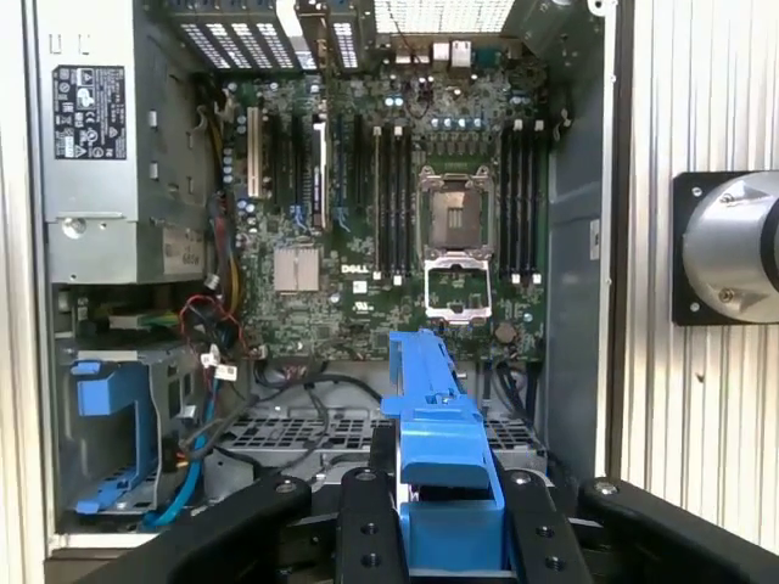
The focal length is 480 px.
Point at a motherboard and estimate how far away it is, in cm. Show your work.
Pixel: (387, 189)
Endpoints: (236, 208), (545, 208)
Size in the image = 545 - 236 = 309 px
Physical size ≈ 30.7 cm
Depth = focal length * physical size / size in the image = 480 * 30.7 / 309 = 47.7 cm
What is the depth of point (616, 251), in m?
0.33
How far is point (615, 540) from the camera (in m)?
0.10
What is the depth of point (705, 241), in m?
0.47
